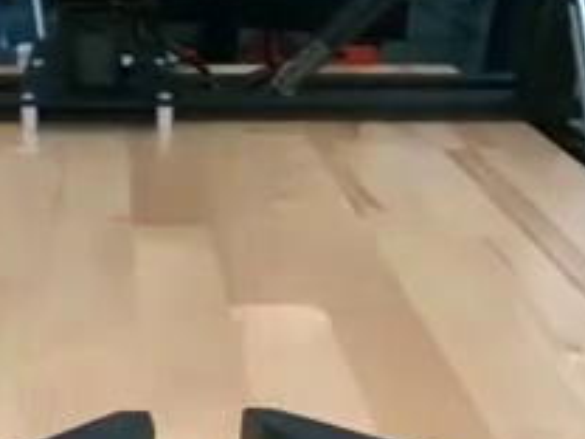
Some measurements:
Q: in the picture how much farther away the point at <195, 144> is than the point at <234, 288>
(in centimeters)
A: 22.7 cm
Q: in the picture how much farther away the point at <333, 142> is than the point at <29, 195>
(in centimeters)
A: 15.8 cm
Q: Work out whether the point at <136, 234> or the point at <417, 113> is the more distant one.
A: the point at <417, 113>
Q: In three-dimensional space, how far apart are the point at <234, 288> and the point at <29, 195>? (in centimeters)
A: 18.4 cm
